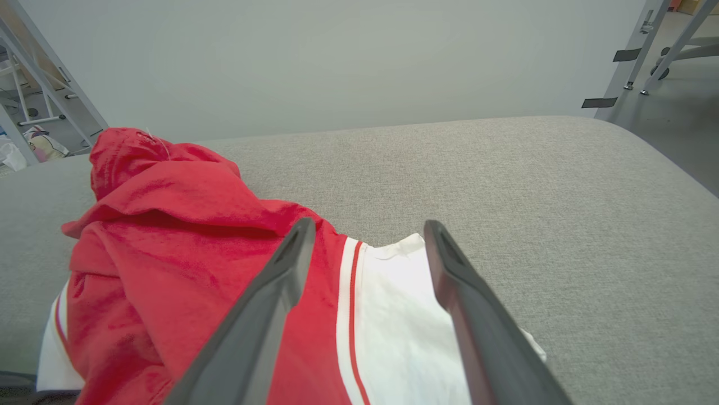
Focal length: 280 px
Camera-to-pixel [524, 142] range (cm)? A rough figure will do. Just the number. 34
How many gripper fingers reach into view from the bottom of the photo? There are two gripper fingers.
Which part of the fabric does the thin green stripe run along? The stripe is red, not green; it runs along the white band.
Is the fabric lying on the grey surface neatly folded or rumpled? Rumpled
Quick one: depth of pixel [583, 64] (cm)? A rough figure will do. Just the number. 51
Seen from the camera, which is farther off, pixel [634, 100] or the plain pale wall located at [337, 56]? pixel [634, 100]
Tell me which of pixel [596, 300] and pixel [591, 17] sits nearer to the lens. pixel [596, 300]
